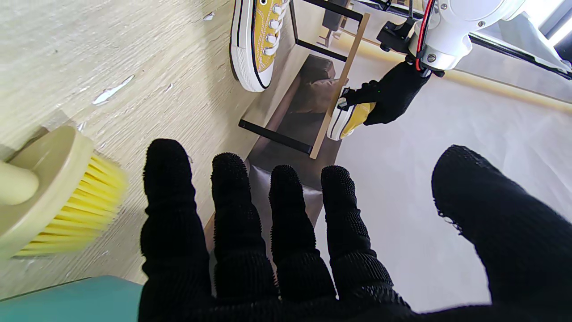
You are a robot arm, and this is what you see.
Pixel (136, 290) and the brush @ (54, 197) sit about 14.3 cm from each other.
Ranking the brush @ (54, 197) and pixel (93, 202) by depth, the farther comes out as pixel (93, 202).
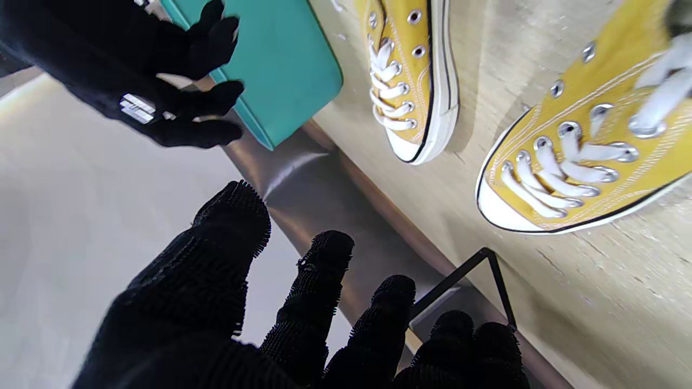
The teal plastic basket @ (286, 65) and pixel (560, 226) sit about 34.9 cm from each other.
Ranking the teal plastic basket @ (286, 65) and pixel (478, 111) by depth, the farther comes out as the teal plastic basket @ (286, 65).
